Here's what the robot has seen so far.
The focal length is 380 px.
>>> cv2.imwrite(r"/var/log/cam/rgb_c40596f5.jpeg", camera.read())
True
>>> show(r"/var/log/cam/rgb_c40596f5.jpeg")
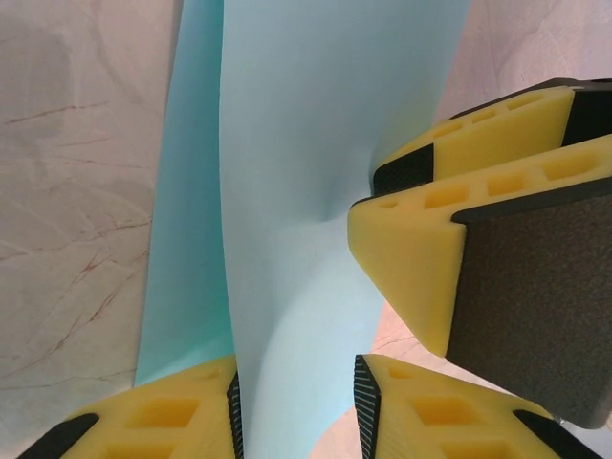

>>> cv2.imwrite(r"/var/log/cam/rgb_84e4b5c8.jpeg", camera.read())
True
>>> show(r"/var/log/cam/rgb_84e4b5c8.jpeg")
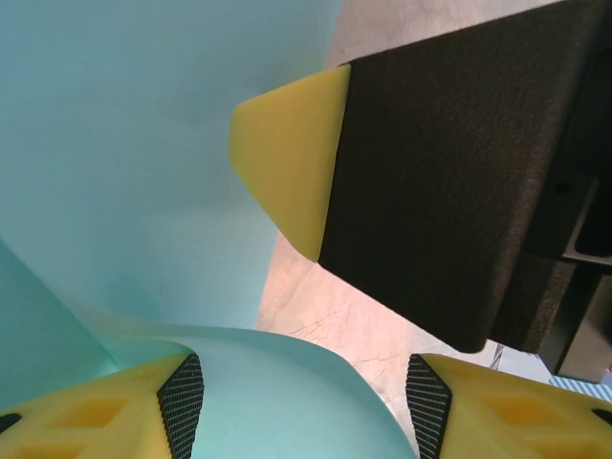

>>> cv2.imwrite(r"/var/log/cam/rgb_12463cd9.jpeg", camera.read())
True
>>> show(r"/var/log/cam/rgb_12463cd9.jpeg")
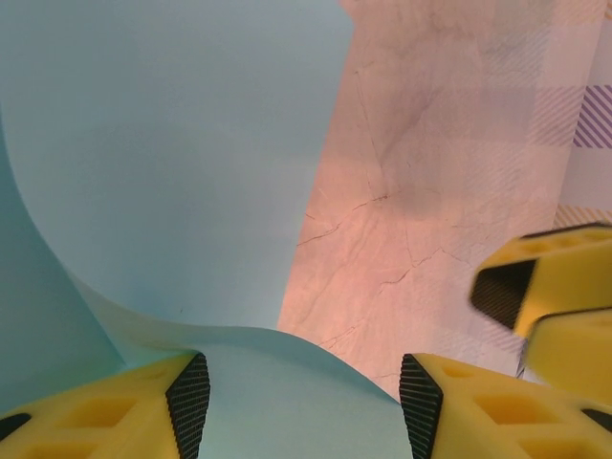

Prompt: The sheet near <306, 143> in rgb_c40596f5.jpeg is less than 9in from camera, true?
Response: yes

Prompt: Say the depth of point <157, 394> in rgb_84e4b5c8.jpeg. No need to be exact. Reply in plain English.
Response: From the lens, point <157, 394> in rgb_84e4b5c8.jpeg is about 3in away.

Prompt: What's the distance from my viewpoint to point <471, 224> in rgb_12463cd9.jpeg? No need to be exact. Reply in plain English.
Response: Point <471, 224> in rgb_12463cd9.jpeg sits 11in from the camera.

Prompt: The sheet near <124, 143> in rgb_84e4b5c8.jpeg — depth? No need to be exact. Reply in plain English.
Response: Measured from the camera, the sheet near <124, 143> in rgb_84e4b5c8.jpeg is 3in away.

